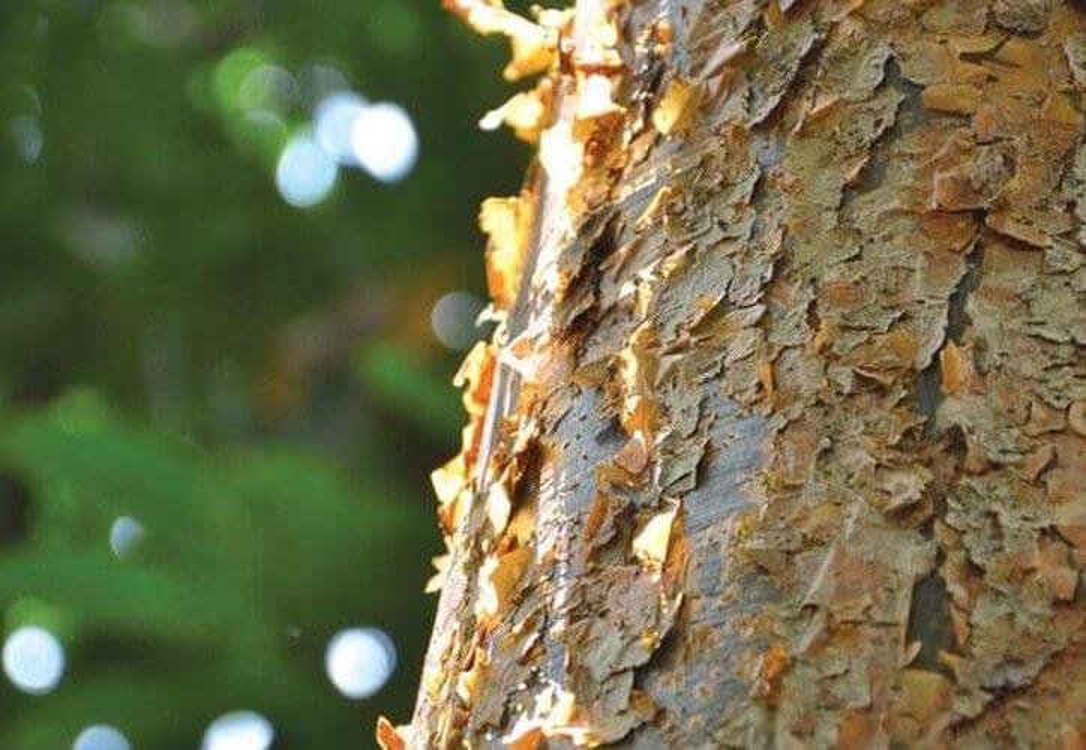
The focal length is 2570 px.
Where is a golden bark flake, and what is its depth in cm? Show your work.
Pixel: (506, 243)
Endpoints: (503, 308), (509, 198)
Span in pixels = √((509 − 503)² + (308 − 198)²) = 110 px
True span ≈ 4.5 cm
Depth = focal length × true span ÷ span in pixels = 2570 × 4.5 ÷ 110 = 105.1 cm
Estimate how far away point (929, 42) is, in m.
0.921
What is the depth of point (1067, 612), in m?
0.807
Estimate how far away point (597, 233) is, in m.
0.955
